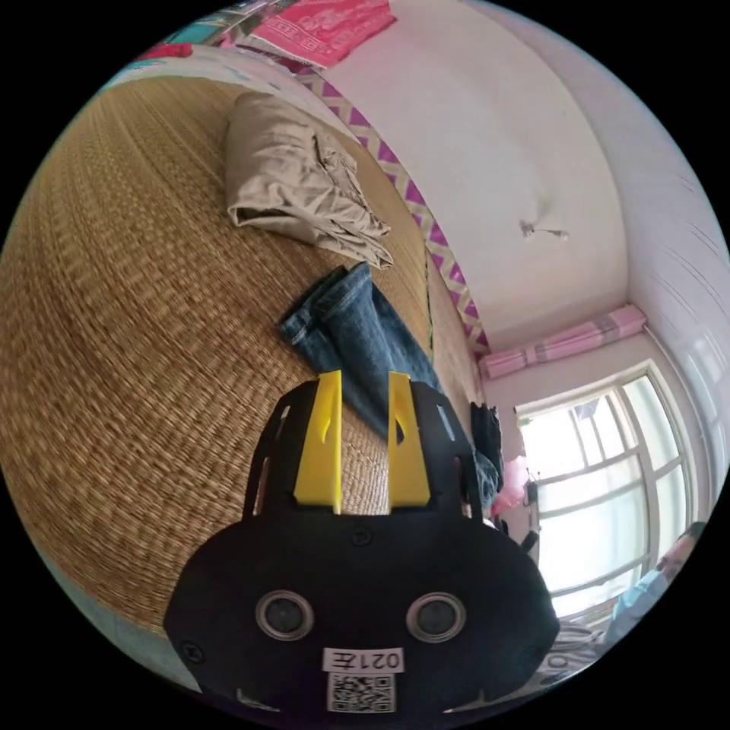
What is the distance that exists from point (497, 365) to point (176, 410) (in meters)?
2.927

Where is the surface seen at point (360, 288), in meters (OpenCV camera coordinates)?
(-0.008, -0.119, 0.293)

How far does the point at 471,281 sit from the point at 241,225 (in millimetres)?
2489

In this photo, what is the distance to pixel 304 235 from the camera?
0.928 feet

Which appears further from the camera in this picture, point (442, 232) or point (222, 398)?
point (442, 232)

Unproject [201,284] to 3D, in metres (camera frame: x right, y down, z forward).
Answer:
(-0.155, -0.082, 0.156)

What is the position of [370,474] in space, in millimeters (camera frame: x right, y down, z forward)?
(6, 147, 289)

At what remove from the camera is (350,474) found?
0.836 feet

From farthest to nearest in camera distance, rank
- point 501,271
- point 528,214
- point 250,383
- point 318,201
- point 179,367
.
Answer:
point 501,271, point 528,214, point 318,201, point 250,383, point 179,367

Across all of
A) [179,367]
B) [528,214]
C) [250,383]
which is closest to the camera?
[179,367]

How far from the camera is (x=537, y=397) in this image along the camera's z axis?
2.010 m

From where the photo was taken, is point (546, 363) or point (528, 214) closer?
point (528, 214)

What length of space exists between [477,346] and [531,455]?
5.130ft

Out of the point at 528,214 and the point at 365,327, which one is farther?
the point at 528,214

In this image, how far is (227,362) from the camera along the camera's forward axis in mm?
168

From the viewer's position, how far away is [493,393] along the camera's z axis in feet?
7.850

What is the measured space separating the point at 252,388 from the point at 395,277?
58.5 centimetres

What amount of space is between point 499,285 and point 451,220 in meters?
0.921

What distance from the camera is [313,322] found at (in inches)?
9.96

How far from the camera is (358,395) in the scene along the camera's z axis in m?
0.292

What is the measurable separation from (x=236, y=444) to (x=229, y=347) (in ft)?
0.283

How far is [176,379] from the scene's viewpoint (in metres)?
0.127

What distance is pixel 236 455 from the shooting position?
152 millimetres
